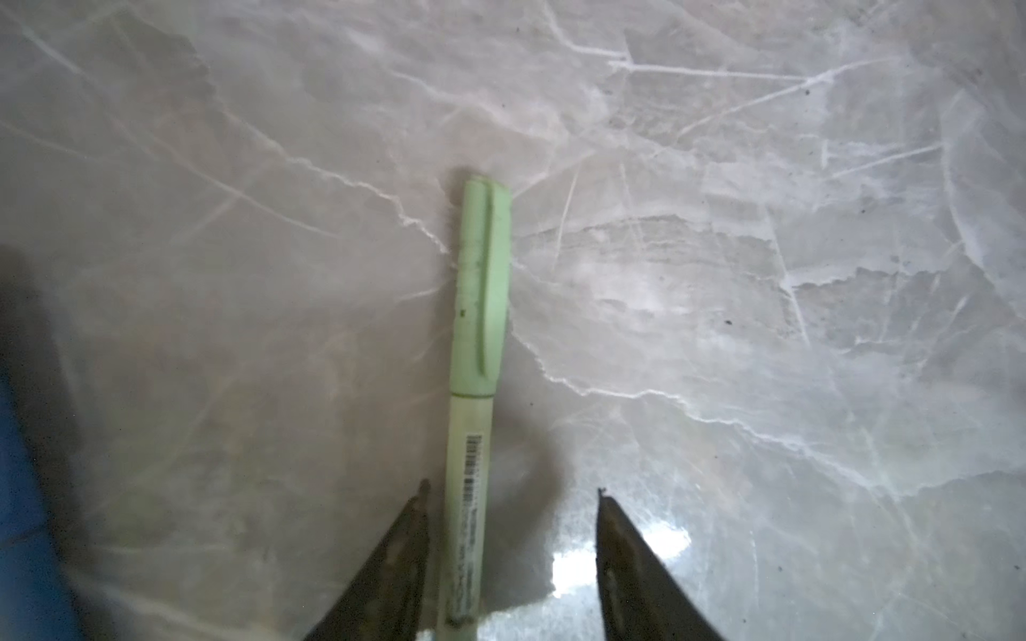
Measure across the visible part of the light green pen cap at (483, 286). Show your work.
Real size ≈ 1.6 cm
Edges: (456, 285), (508, 288)
Size in the image = √((508 - 456)² + (288 - 285)²) = 52 px
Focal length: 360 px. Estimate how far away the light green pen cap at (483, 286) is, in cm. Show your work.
Depth = focal length · real size / size in the image = 360 · 1.6 / 52 = 11.1 cm
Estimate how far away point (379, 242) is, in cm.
10.5
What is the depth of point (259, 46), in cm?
10.2
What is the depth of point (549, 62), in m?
0.119
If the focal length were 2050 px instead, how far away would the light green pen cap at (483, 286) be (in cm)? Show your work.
Depth = focal length · real size / size in the image = 2050 · 1.6 / 52 = 63.1 cm
